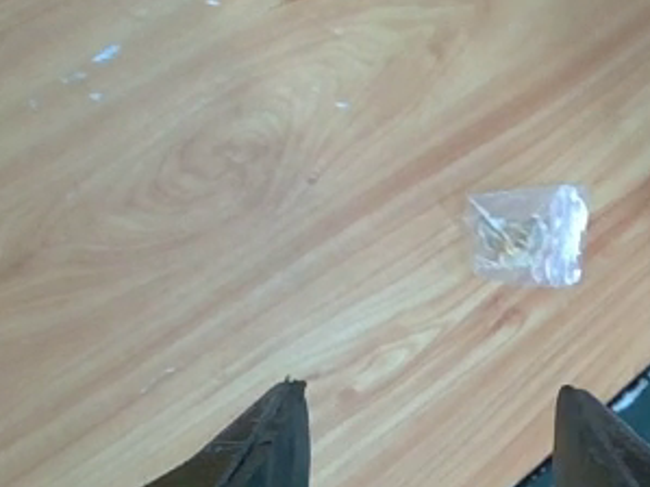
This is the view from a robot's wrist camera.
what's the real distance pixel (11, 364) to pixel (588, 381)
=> ~8.6 in
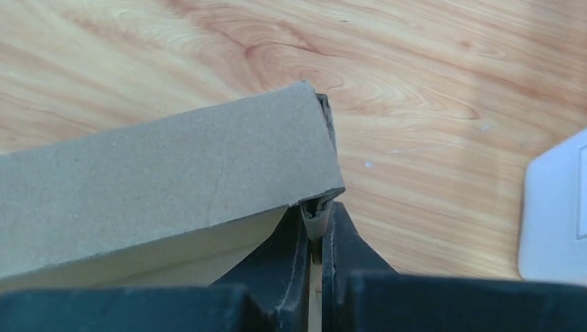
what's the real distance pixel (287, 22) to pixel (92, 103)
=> ~5.0 in
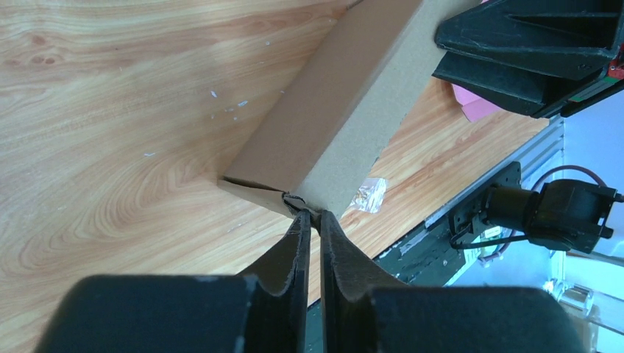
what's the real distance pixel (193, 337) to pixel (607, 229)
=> ~18.7 in
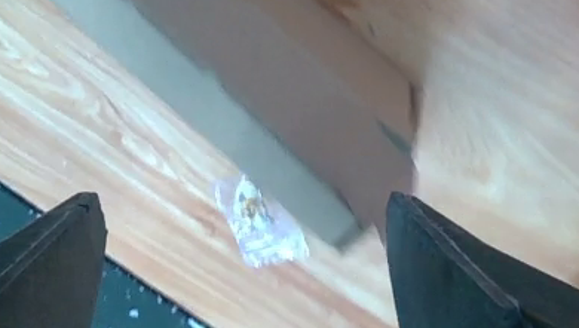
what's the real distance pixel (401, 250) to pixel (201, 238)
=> ~9.9 in
